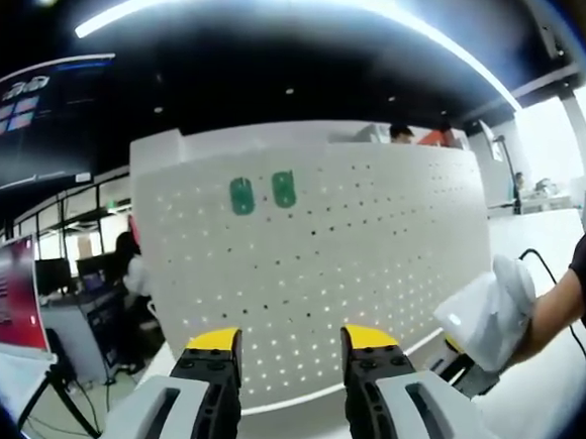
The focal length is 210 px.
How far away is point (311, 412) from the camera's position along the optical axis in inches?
8.43

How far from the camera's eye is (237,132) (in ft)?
8.881

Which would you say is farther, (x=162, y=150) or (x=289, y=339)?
(x=162, y=150)

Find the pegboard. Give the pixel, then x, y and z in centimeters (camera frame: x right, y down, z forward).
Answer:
(365, 254), at (10.0, 4.8, 28.2)

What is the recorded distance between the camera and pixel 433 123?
11.016ft

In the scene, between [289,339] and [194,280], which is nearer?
[194,280]

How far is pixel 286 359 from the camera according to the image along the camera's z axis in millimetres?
244

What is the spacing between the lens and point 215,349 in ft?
0.249

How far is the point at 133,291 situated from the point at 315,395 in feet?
6.256

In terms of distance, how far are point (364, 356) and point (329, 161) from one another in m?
0.247

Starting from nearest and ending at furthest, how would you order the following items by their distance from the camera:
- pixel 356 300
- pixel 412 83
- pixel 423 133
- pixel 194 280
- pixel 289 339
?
pixel 194 280, pixel 289 339, pixel 356 300, pixel 412 83, pixel 423 133

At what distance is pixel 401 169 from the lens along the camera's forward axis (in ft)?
1.021

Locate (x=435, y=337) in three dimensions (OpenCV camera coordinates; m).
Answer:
(0.281, 0.226, 0.302)

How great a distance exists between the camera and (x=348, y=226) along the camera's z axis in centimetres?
27.8

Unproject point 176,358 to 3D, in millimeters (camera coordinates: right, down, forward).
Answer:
(-153, 182, 207)

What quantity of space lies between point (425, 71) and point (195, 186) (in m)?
3.326

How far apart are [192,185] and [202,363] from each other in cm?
21.3

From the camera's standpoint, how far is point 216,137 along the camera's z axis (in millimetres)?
2643
